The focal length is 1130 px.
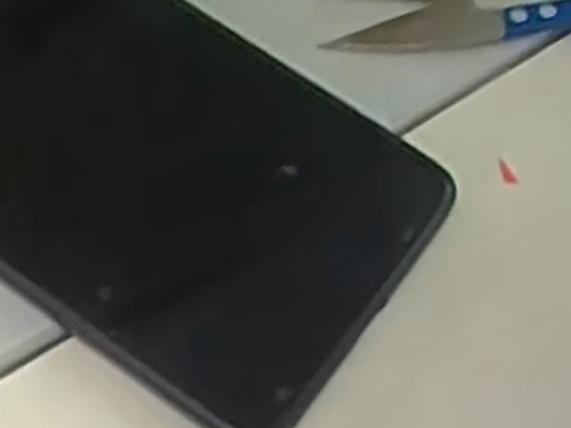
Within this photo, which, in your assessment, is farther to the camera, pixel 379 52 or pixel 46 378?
pixel 379 52

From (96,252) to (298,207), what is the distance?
0.145ft

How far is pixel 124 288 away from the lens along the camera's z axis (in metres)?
0.23

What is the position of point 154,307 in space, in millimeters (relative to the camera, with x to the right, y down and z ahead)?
(-27, 19, 231)

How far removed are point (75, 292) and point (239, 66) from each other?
2.45 inches

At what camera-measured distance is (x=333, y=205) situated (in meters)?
0.24

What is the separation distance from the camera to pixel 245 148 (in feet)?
0.80

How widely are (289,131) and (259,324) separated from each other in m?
0.04

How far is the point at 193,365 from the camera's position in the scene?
227 mm

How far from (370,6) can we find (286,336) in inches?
3.57

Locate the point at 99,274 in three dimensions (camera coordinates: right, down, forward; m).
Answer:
(-0.039, 0.013, 0.232)

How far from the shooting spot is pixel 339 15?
0.28 metres

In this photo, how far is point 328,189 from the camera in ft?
0.80

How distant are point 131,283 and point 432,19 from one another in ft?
0.33

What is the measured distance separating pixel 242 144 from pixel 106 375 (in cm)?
5.8

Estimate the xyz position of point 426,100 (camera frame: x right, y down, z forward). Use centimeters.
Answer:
(3.3, -2.6, 26.6)

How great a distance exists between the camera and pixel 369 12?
27.5cm

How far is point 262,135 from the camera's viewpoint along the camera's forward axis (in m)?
0.25

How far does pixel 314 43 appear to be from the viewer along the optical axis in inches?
10.61
